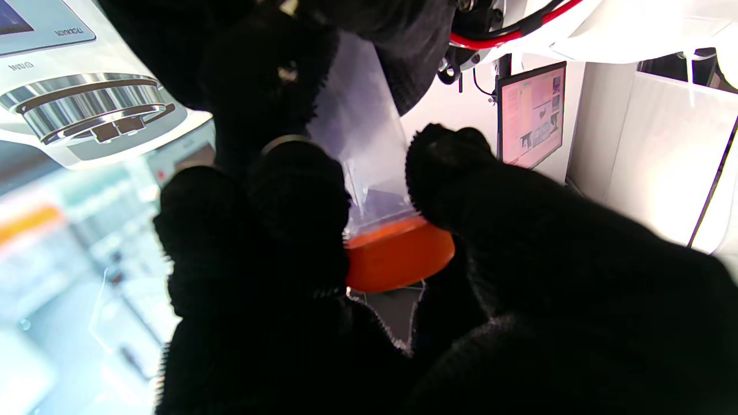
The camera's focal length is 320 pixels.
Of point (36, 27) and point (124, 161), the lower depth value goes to point (36, 27).
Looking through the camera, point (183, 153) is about 81.2 cm away.
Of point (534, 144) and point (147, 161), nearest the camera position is point (147, 161).
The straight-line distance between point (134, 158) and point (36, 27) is 25.8 cm.
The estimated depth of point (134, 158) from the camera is 67.4 cm.
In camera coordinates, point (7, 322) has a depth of 45.0 cm.
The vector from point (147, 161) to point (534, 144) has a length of 105.2 cm.
